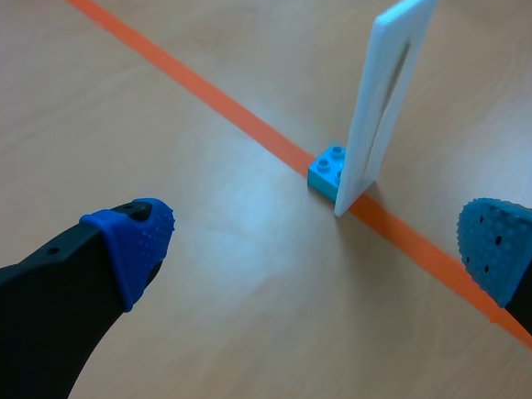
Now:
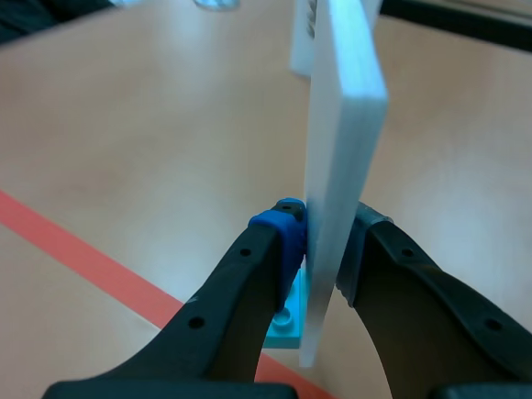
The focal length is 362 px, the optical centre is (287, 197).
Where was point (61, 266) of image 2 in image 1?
[169, 78]
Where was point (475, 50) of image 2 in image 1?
out of view
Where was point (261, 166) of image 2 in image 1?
[334, 25]
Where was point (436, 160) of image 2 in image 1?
[500, 39]
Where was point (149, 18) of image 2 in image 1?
out of view
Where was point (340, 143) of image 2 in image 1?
moved
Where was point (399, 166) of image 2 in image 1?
[462, 40]
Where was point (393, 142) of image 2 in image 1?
[462, 19]
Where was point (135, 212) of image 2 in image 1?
[225, 47]
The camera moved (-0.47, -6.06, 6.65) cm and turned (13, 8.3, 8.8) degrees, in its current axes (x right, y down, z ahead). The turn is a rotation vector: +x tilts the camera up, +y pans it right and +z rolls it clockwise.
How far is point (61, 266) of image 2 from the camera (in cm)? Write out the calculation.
Same point in image 1: (169, 78)
Lens distortion: small
Without the rotation = (169, 78) rotated by (-13, -8.3, -8.8) degrees = (103, 183)
Parallax in y = 183 - 266 = -83 px
Pixels from centre = 183 - 197 = -14 px
Depth = (focal length * move down - pixels from centre * move ahead) / parallax = (362 * (-6.06) - (-14) * 6.65) / (-83) = (-2193.72 - (-93.1)) / (-83) = -2100.62 / (-83) = 25.3 cm
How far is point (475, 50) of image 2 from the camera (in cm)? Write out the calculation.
Same point in image 1: out of view, so can't triangulate
Estimated depth ≈ 52.1 cm
